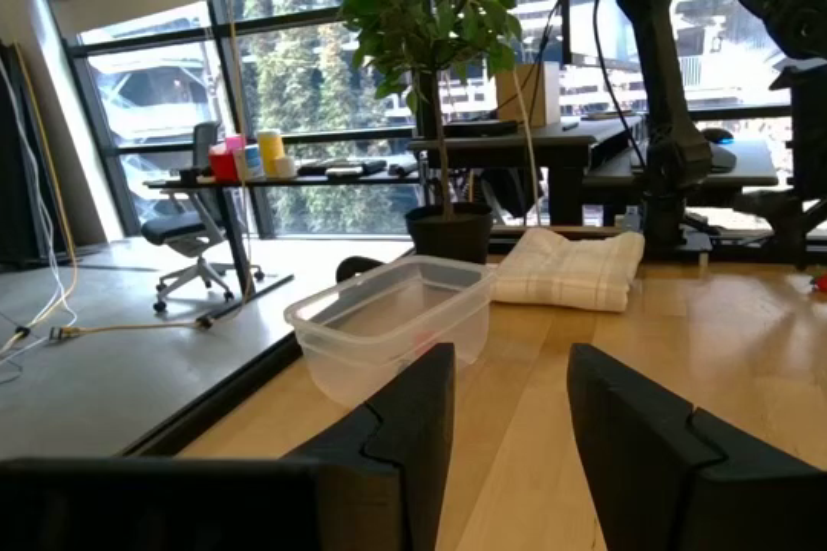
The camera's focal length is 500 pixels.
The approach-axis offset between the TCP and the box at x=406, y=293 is 38.7 cm.
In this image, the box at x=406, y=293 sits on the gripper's left.
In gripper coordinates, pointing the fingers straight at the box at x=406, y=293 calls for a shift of 7.8 cm left and 13.5 cm down.
